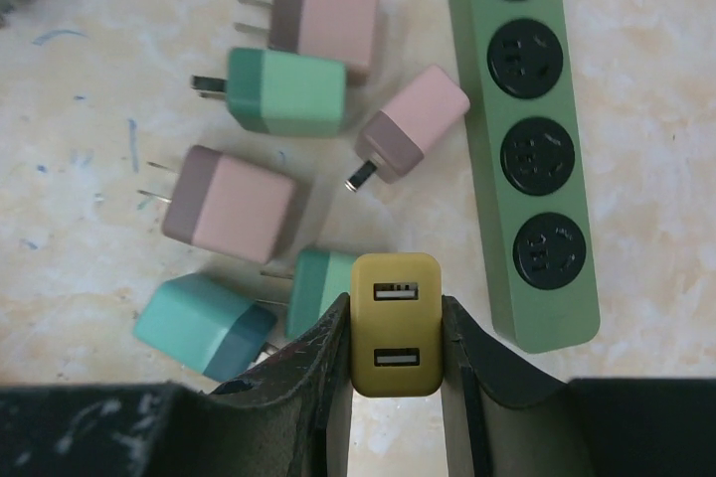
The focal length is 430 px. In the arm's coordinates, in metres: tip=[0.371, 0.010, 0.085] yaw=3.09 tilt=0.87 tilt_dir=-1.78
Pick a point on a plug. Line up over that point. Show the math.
Plug: at (394, 298)
Going straight down, the gripper lands at: (402, 300)
Gap right in the image ≈ -0.008 m
Gap up in the image ≈ 0.006 m
Image right, in the arm's axes = (cos(yaw), sin(yaw)) = (cos(3.09), sin(3.09)) = (-0.999, 0.052)
Image up, in the arm's axes = (-sin(yaw), cos(yaw)) = (-0.052, -0.999)
Move = gap right × image right + gap up × image up = -0.008 × (-0.999, 0.052) + 0.006 × (-0.052, -0.999) = (0.008, -0.006) m
Goal = tip + move = (0.371, 0.010) + (0.008, -0.006) = (0.379, 0.004) m
Length of the move = √(0.008² + (-0.006)²) = 0.010 m
Already lined up (within 0.02 m)? 0.010 < 0.02, so yes
